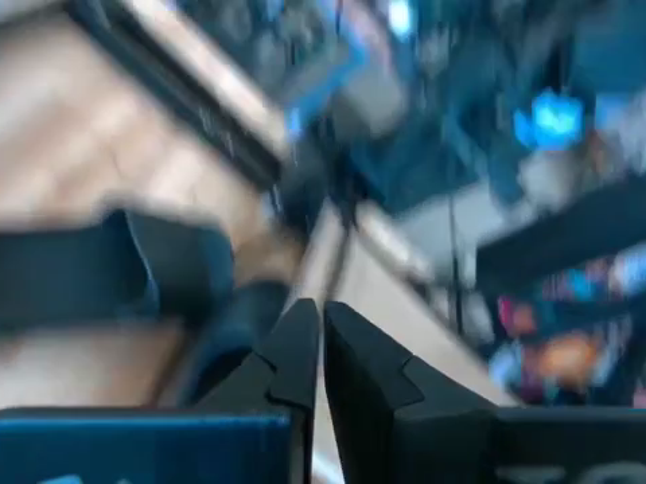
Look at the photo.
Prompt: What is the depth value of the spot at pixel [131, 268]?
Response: 326 millimeters

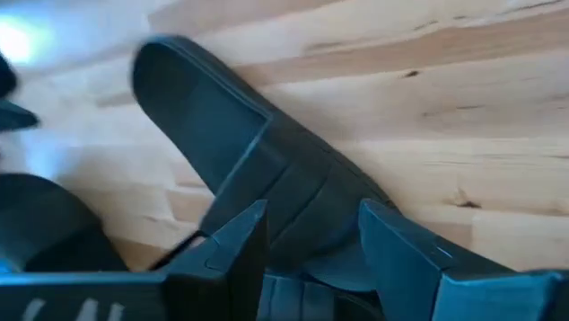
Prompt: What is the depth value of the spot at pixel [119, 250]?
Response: 423 millimeters

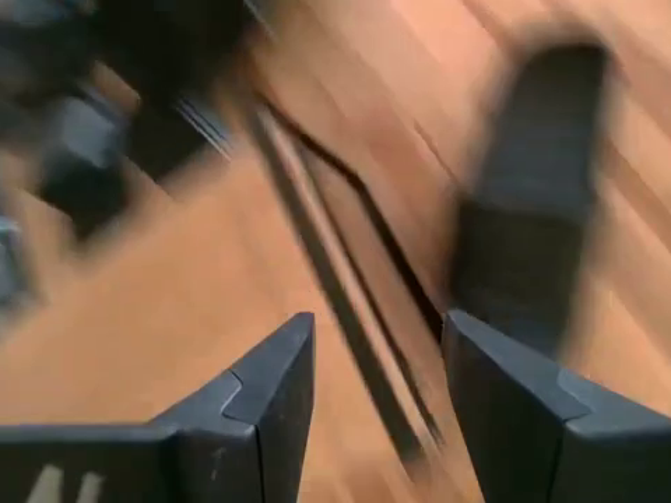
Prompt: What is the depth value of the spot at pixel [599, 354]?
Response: 314 millimeters

